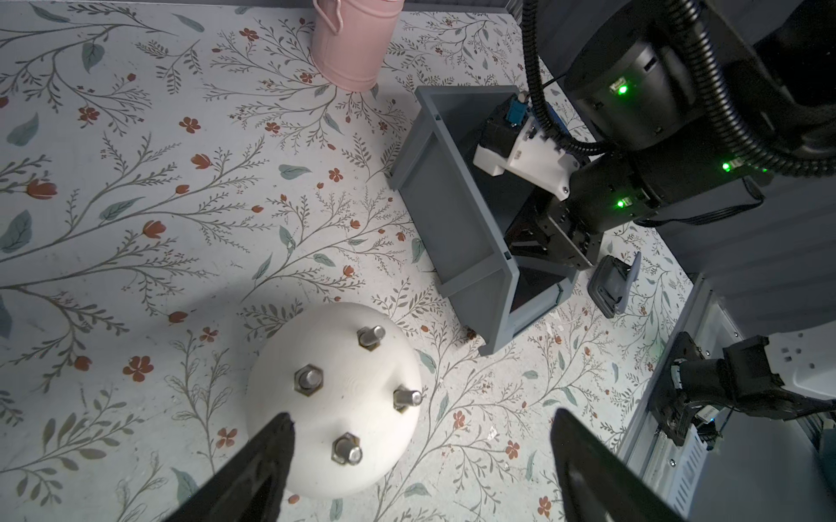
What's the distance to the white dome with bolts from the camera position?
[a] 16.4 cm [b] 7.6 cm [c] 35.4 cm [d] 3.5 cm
a
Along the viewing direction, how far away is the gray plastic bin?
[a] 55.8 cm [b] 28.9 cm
b
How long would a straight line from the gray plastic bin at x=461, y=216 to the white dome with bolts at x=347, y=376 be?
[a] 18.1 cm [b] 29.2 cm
a
